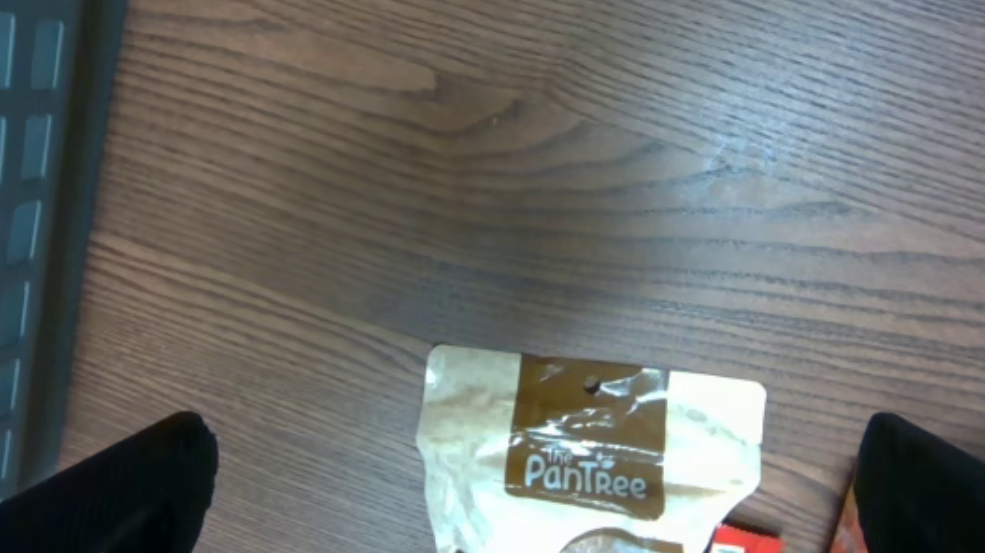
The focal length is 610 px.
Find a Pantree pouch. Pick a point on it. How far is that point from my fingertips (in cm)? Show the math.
Where the fingertips would meet: at (520, 448), depth: about 9.5 cm
Pantree pouch: at (591, 456), depth: about 27.1 cm
Forward = object depth - fingertip depth = 27.1 - 9.5 = 17.6 cm
Right of the fingertips: about 3.0 cm
Down from the fingertips: about 6.6 cm
Distance = sqrt(forward^2 + right^2 + down^2) = sqrt(17.6^2 + 3.0^2 + 6.6^2) = 19.0 cm
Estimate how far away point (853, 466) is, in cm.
8.6
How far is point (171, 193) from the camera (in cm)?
29.1
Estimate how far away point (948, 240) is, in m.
0.259
